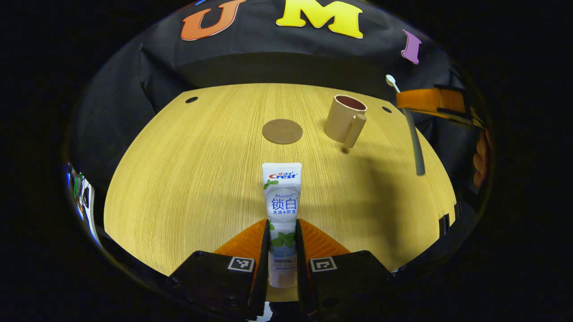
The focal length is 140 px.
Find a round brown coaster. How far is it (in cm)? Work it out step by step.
Position in the image: (282, 131)
Opposite edges: (261, 129), (302, 133)
Size in the image = √((302 − 261)² + (133 − 129)²) = 41 px
Actual size ≈ 9.2 cm
Depth = focal length × actual size / size in the image = 140 × 9.2 / 41 = 31.4 cm
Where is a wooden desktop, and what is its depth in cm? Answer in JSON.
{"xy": [188, 170], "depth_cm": 23.0}
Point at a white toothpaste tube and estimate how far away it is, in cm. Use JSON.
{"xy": [282, 197], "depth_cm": 12.5}
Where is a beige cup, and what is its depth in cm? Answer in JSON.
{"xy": [342, 118], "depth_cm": 26.4}
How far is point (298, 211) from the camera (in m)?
0.206
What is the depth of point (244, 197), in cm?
21.3
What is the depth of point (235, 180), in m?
0.230
